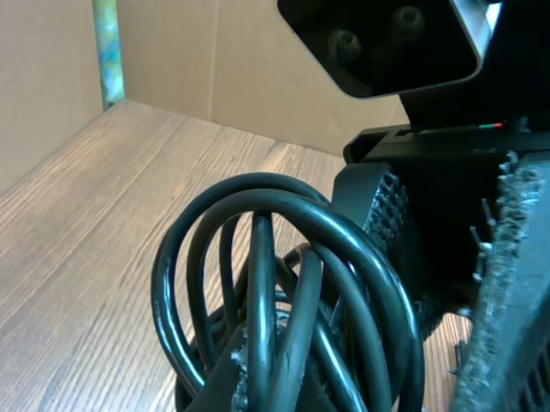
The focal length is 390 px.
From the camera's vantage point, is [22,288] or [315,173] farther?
[315,173]

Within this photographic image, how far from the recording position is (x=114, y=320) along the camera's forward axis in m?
0.507

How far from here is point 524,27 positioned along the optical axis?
0.314 ft

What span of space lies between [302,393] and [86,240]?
60.6 centimetres

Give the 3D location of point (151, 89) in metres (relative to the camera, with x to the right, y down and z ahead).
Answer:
(-0.281, -0.264, 0.881)

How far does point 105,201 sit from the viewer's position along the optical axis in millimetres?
660

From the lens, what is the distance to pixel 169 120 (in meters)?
0.872

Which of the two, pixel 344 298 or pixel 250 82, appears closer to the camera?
pixel 344 298

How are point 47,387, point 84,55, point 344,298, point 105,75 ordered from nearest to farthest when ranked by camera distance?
point 344,298, point 47,387, point 84,55, point 105,75

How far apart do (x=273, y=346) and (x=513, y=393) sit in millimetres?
44

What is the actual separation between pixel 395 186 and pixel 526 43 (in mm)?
49

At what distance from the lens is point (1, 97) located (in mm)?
578

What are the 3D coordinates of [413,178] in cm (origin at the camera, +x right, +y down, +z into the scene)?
(4.2, -0.8, 12.0)

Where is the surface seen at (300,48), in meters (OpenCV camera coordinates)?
(0.047, -0.298, 0.741)

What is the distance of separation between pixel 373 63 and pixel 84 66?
79.8 centimetres

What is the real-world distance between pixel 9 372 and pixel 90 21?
0.621 metres

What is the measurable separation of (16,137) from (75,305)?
31.4 cm

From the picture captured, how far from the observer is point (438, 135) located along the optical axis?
0.120 metres

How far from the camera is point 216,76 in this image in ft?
2.690

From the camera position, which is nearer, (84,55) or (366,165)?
(366,165)

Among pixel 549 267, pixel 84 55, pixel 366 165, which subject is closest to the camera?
pixel 549 267

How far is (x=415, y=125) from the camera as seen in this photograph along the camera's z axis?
0.422 ft

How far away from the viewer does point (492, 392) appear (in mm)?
68
